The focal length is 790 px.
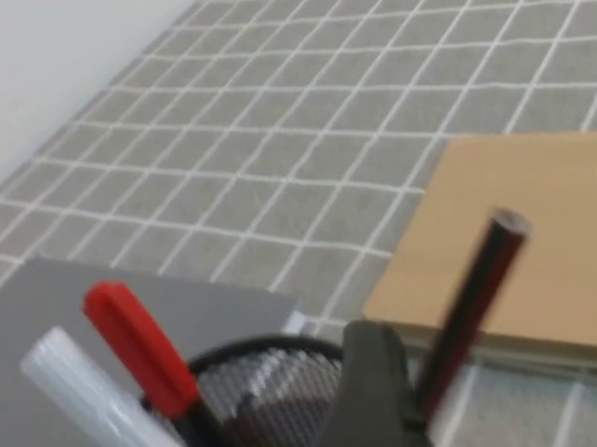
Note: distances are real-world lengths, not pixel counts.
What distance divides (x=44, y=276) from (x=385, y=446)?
1.440 ft

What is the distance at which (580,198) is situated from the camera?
37.3 cm

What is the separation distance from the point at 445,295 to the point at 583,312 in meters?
0.059

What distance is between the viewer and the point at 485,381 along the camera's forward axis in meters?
0.320

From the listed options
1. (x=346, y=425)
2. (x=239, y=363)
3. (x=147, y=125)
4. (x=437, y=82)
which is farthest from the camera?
(x=147, y=125)

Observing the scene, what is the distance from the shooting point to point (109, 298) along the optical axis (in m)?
0.203

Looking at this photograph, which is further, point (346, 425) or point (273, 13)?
point (273, 13)

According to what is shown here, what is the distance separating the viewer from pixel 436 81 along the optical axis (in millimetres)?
500

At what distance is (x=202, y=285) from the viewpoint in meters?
0.425

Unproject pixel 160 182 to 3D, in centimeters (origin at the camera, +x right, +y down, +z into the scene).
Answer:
(-9.3, -2.8, 52.6)

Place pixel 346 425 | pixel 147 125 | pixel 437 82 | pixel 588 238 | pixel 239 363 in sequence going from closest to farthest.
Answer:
pixel 346 425
pixel 239 363
pixel 588 238
pixel 437 82
pixel 147 125

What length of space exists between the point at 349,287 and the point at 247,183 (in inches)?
5.06

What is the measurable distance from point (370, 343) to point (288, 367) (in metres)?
0.135

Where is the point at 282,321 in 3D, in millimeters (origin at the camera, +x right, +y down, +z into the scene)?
(-8, 48, 382)

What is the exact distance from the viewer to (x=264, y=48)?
24.65 inches

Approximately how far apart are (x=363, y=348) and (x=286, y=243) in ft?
1.070

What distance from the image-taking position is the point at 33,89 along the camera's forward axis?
2.045 feet

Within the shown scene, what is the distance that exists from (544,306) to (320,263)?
11.8 cm

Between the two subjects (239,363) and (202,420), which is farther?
(239,363)

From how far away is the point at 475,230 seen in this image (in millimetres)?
381

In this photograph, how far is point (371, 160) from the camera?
46.1 centimetres

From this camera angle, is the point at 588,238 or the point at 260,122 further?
the point at 260,122

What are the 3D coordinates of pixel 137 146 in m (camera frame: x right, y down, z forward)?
(-0.119, -0.057, 0.576)
